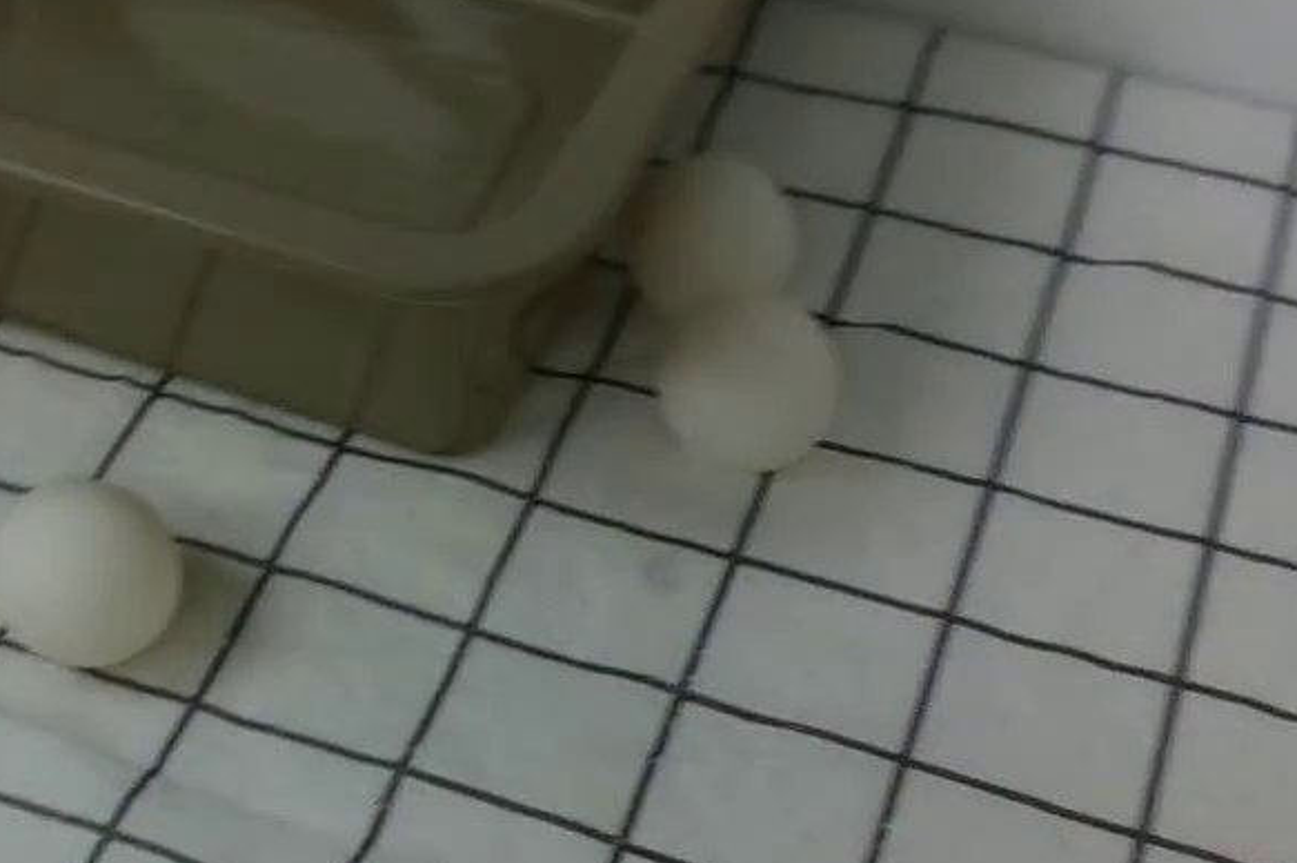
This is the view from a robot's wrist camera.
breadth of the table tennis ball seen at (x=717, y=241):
0.039 meters
